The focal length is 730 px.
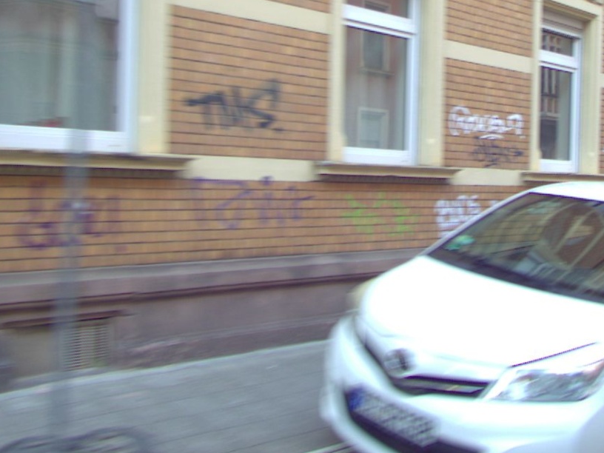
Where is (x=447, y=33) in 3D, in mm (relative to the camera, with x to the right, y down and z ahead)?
(1505, -1920, 7436)

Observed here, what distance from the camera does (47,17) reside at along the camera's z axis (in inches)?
216

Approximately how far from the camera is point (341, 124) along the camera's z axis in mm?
7268

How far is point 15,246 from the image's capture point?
16.2 feet

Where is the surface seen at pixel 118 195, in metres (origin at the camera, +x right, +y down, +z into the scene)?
(-1.32, -0.22, 5.36)

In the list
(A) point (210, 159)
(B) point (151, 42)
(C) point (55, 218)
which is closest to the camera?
(C) point (55, 218)

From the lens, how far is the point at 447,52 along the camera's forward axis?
7462 millimetres

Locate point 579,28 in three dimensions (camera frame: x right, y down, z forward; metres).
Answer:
(3.58, -2.45, 9.19)

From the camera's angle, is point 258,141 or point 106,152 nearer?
point 106,152

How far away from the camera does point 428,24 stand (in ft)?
24.0

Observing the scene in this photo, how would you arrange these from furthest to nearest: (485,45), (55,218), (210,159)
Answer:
(485,45) → (210,159) → (55,218)

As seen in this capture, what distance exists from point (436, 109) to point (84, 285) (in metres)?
3.91

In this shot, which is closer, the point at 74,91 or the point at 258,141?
the point at 74,91

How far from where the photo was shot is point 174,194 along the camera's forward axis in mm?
5636

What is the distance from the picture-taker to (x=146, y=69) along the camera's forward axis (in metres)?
5.43

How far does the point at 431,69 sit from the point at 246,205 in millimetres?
2578

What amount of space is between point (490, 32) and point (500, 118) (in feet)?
2.99

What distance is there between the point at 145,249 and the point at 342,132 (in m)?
2.11

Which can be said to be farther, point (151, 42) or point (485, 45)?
point (485, 45)

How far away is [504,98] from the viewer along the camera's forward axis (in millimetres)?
8025

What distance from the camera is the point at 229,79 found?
5.83 metres

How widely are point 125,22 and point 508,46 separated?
4.47 m

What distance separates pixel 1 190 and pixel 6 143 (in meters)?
0.33
